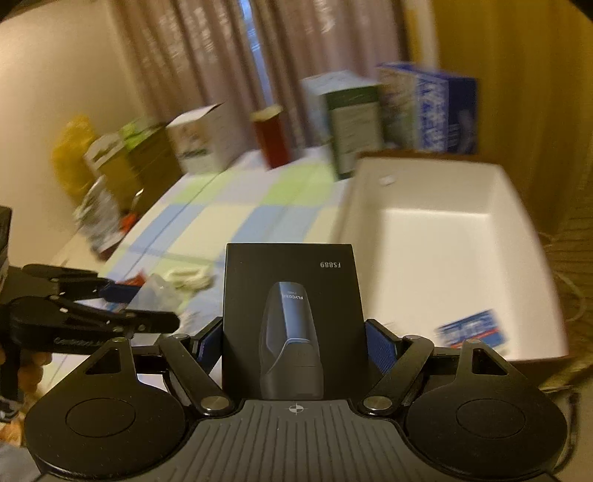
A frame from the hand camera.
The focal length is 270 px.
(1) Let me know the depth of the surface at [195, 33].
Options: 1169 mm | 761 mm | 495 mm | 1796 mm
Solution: 1169 mm
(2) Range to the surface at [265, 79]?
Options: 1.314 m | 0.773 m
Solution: 1.314 m
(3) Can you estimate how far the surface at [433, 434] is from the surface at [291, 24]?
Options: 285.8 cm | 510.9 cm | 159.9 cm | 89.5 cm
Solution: 159.9 cm
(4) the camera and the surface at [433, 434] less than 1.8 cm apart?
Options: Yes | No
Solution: No
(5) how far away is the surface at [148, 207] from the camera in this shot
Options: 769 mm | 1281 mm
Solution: 1281 mm
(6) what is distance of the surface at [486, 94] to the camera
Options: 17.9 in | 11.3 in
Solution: 17.9 in
